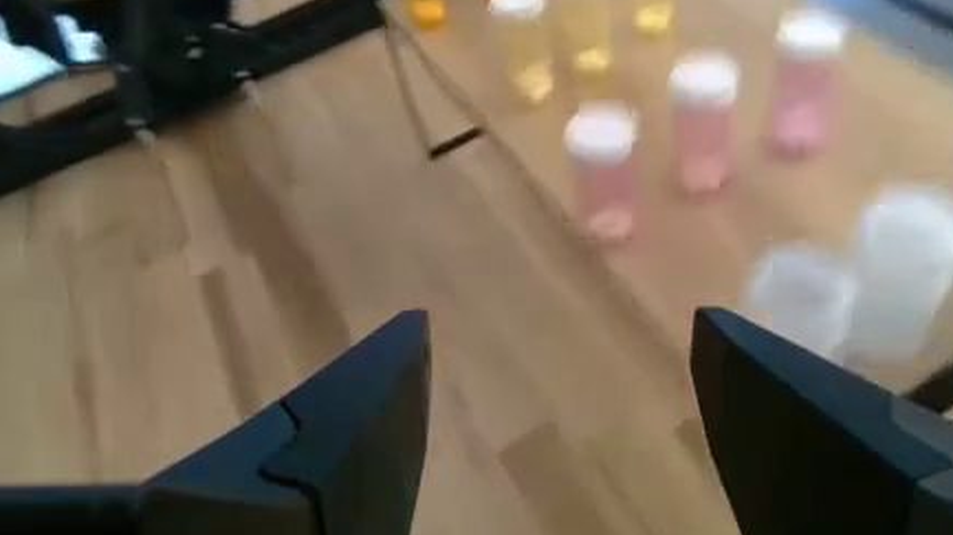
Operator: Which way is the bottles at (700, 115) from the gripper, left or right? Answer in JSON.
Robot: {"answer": "right"}
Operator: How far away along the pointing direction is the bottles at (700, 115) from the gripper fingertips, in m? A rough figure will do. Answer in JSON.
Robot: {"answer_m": 0.18}
